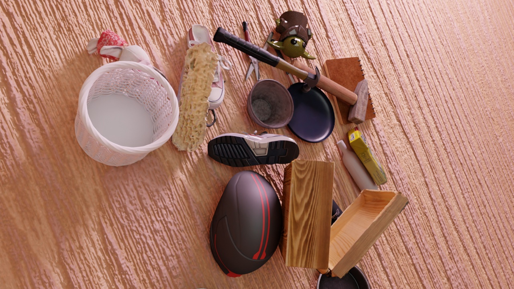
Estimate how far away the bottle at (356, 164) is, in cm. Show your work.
Endpoints: (337, 142), (370, 189)
Real size ≈ 18.6 cm
Apparent size = √((370 − 337)² + (189 − 142)²) = 57 px
Focal length ≈ 370 px
Distance from the camera = focal length × real size ÷ apparent size = 370 × 18.6 ÷ 57 = 120.7 cm
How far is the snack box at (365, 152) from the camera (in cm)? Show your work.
Endpoints: (351, 129), (382, 184)
Real size ≈ 20.5 cm
Apparent size = √((382 − 351)² + (184 − 129)²) = 63 px
Distance from the camera = focal length × real size ÷ apparent size = 370 × 20.5 ÷ 63 = 120.4 cm
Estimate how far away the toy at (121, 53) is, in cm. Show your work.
Endpoints: (86, 50), (164, 76)
Real size ≈ 19.3 cm
Apparent size = √((164 − 86)² + (76 − 50)²) = 82 px
Distance from the camera = focal length × real size ÷ apparent size = 370 × 19.3 ÷ 82 = 87.1 cm
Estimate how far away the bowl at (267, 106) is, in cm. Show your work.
Endpoints: (269, 78), (269, 128)
Real size ≈ 14.3 cm
Apparent size = 128 − 78 = 50 px
Distance from the camera = focal length × real size ÷ apparent size = 370 × 14.3 ÷ 50 = 105.8 cm
